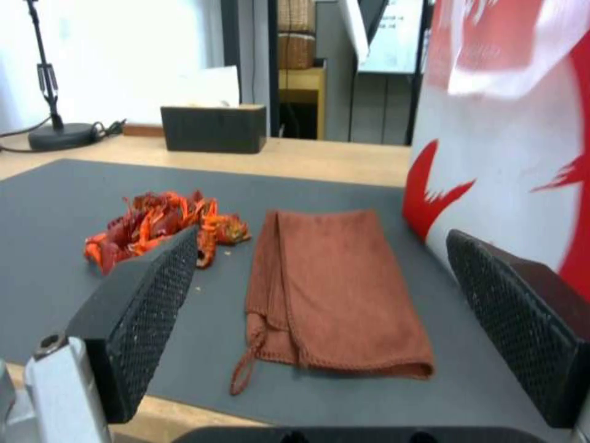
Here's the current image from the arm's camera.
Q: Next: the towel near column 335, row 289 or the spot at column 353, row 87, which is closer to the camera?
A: Pretty sure it's the towel near column 335, row 289.
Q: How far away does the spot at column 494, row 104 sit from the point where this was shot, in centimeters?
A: Approximately 26.1 centimeters.
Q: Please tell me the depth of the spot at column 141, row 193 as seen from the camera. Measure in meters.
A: The depth is 0.504 meters.
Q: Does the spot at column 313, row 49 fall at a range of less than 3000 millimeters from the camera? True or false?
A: true
